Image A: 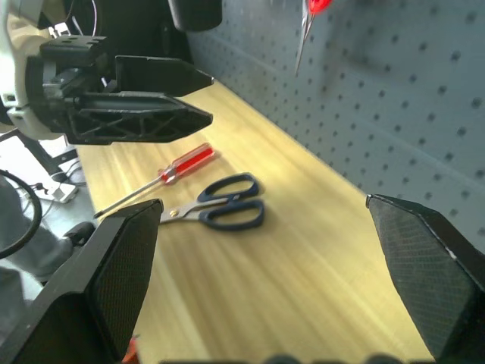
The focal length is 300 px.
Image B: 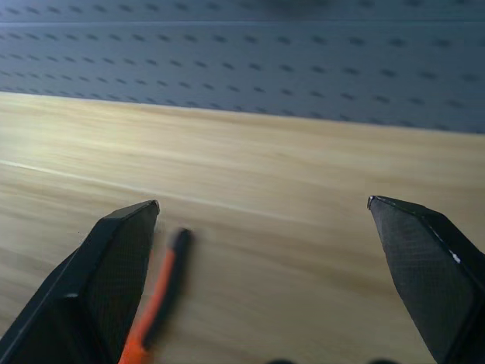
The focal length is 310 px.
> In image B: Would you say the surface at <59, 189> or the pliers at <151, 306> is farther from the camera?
The surface at <59, 189>
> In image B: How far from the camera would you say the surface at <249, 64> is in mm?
~240 mm
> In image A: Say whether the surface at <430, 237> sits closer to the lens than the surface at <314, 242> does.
Yes
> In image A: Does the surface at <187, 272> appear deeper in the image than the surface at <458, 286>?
Yes
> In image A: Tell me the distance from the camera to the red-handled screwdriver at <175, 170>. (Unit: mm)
~387 mm
